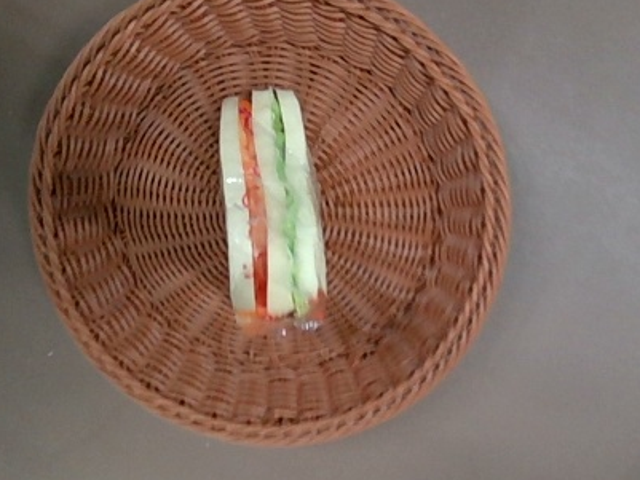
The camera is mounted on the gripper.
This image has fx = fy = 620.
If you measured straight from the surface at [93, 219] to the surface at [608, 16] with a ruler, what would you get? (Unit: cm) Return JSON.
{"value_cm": 35.8}
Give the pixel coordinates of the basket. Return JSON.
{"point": [268, 201]}
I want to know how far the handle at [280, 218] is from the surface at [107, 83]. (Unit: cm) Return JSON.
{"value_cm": null}
